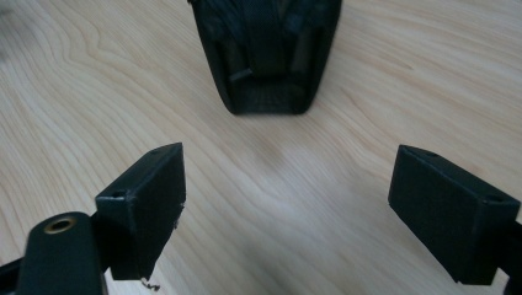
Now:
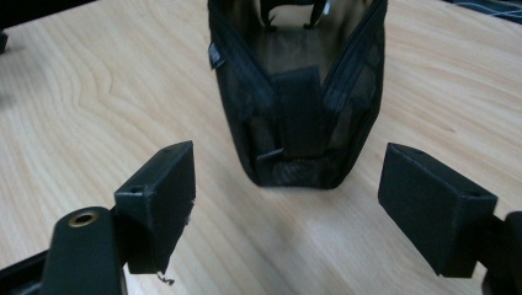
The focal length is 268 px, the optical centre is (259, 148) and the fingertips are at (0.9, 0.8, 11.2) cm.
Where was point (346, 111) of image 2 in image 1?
[304, 32]
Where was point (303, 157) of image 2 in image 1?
[271, 81]
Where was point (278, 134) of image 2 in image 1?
[246, 55]
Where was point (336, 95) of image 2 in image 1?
[295, 19]
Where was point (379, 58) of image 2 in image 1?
out of view
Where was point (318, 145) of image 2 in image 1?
[280, 62]
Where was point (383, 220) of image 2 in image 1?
[347, 141]
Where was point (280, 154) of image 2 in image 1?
[250, 74]
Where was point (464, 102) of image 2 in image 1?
[423, 45]
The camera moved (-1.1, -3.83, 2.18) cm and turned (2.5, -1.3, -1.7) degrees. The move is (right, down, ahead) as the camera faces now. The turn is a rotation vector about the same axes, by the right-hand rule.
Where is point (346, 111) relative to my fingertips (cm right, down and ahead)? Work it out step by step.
In image 1: (304, 32)
Lens distortion: small
Without the rotation = (304, 32) rotated by (-2.5, 1.3, 1.7) degrees = (313, 47)
Shift in y = 47 - 111 = -64 px
Pixels from centre = 47 - 148 = -101 px
Depth = (focal length * move down - pixels from centre * move ahead) / shift = (268 * (-3.83) - (-101) * 2.18) / (-64) = (-1026.44 - (-220.18)) / (-64) = -806.26 / (-64) = 12.6 cm
Right of the camera = (x - centre x) * depth / focal length = (346 - 259) * 12.6 / 268 = 4.1 cm
Down from the camera = (y - centre y) * depth / focal length = (111 - 148) * 12.6 / 268 = -1.7 cm
Offset = (right, down, depth) - fingertips = (4.1, -1.7, 12.6) - (0.9, 0.8, 11.2) = (3.2, -2.5, 1.4) cm
Would the fingertips close on that exact spot? no
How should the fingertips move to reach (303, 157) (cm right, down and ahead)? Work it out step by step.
In image 1: (271, 81)
Lens distortion: small
Without the rotation = (271, 81) rotated by (-2.5, 1.3, 1.7) degrees = (279, 94)
Shift in y = 94 - 157 = -63 px
Pixels from centre = 94 - 148 = -54 px
Depth = (focal length * move down - pixels from centre * move ahead) / shift = (268 * (-3.83) - (-54) * 2.18) / (-63) = (-1026.44 - (-117.72)) / (-63) = -908.72 / (-63) = 14.4 cm
Right of the camera = (x - centre x) * depth / focal length = (303 - 259) * 14.4 / 268 = 2.4 cm
Down from the camera = (y - centre y) * depth / focal length = (157 - 148) * 14.4 / 268 = 0.5 cm
Offset = (right, down, depth) - fingertips = (2.4, 0.5, 14.4) - (0.9, 0.8, 11.2) = (1.5, -0.3, 3.2) cm
Would the fingertips close on that exact spot? no
